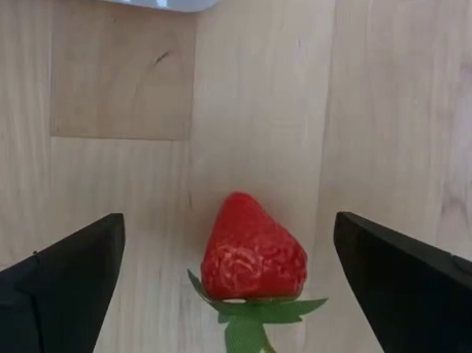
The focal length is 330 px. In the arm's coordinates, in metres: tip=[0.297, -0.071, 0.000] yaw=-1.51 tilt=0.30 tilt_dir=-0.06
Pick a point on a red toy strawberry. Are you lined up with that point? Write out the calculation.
Red toy strawberry: pixel (255, 256)
Spot straight below the gripper: (229, 226)
Error right in the picture ≈ 0.005 m
Error up in the picture ≈ -0.004 m
Picture right, in the arm's axes = (cos(yaw), sin(yaw)) = (cos(-1.51), sin(-1.51)) = (0.061, -0.998)
Picture up, in the arm's axes = (-sin(yaw), cos(yaw)) = (0.998, 0.061)
Move = error right × picture right + error up × picture up = 0.005 × (0.061, -0.998) + (-0.004) × (0.998, 0.061) = (-0.004, -0.005) m
Target = tip + move = (0.297, -0.071) + (-0.004, -0.005) = (0.293, -0.076) m
Distance to move = √((-0.004)² + (-0.005)²) = 0.006 m
Lined up (within 0.02 m)? 0.006 < 0.02, so yes
